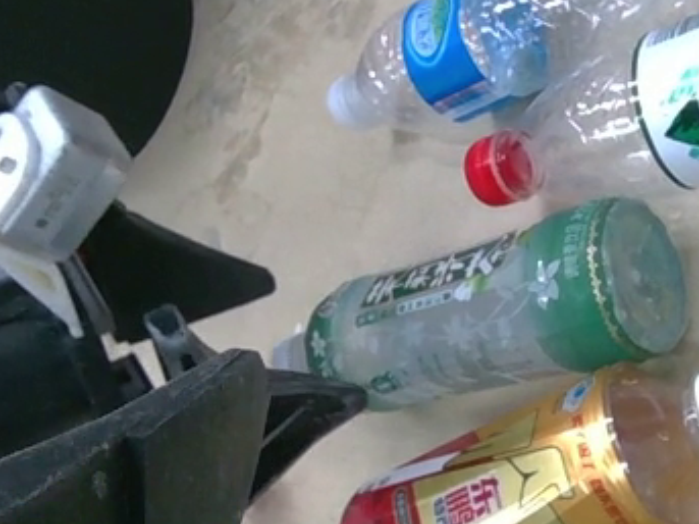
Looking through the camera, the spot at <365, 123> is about 481 mm away.
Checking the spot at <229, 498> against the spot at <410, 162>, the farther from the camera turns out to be the spot at <410, 162>.
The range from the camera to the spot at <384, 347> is 383 mm.
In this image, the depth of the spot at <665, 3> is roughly 352 mm.
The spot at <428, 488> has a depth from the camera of 335 mm.
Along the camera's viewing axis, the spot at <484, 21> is 386 mm out.
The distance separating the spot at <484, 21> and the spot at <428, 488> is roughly 201 mm.
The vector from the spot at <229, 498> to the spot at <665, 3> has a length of 298 mm.
